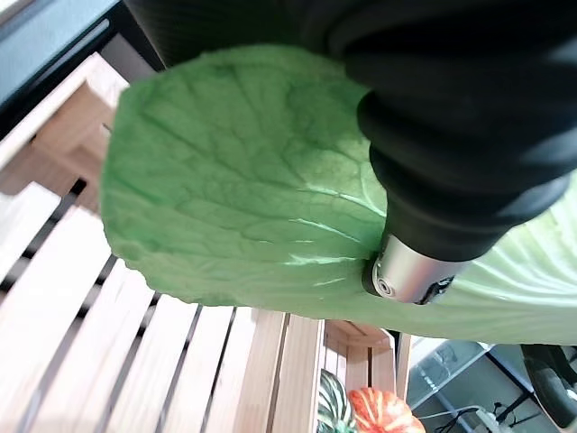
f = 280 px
> Please tell me the depth of point (x=24, y=263) as seen from the camera.
Looks like 11.5 inches.
> Say the depth of point (x=285, y=272).
Roughly 4.7 inches.
> Does point (x=254, y=61) appear closer to the camera than point (x=125, y=166) in this picture? True or false?
true
> Does point (x=417, y=198) lie beyond 5 inches of the camera? True or false?
false
> Find which of point (x=161, y=142) and point (x=77, y=286) lies farther from the camera.
I'd go with point (x=77, y=286).
> Estimate the real-world distance between point (x=24, y=263) and point (x=161, y=142).
Roughly 12.1 inches.
> Taking depth into account, what's the distance between point (x=417, y=198) and point (x=77, y=286)?
Around 15.4 inches.
